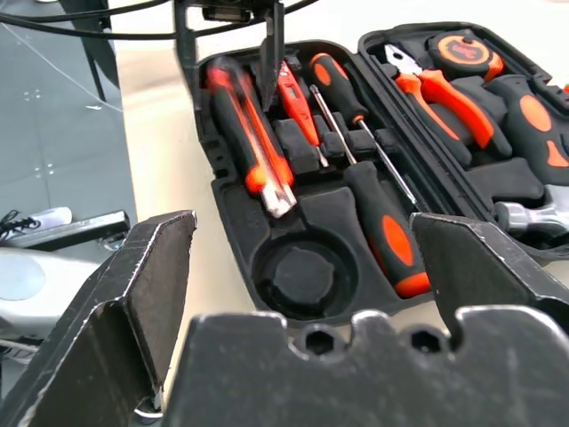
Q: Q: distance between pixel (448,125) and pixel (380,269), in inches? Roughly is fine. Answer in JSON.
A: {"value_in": 6}
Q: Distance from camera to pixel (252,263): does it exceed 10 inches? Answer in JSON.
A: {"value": false}
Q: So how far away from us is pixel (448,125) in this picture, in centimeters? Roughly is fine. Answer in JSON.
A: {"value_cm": 27}
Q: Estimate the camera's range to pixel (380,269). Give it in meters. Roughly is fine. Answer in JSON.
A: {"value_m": 0.19}
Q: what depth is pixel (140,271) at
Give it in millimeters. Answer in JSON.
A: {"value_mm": 63}
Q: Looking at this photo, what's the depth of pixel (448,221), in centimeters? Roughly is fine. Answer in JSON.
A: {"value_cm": 8}
